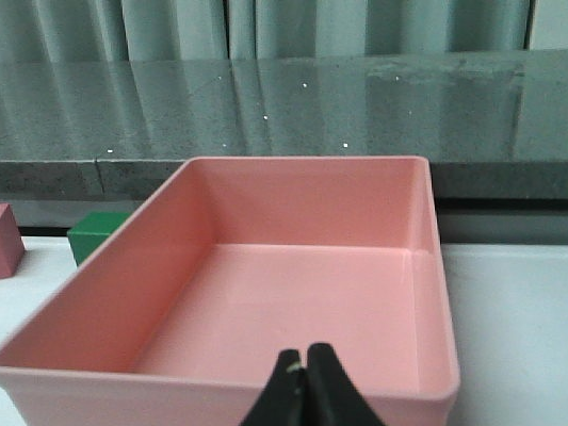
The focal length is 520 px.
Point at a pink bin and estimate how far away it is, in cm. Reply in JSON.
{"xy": [254, 258], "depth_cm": 53.9}
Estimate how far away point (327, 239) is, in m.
0.54
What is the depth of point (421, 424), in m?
0.25
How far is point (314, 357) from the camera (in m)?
0.11
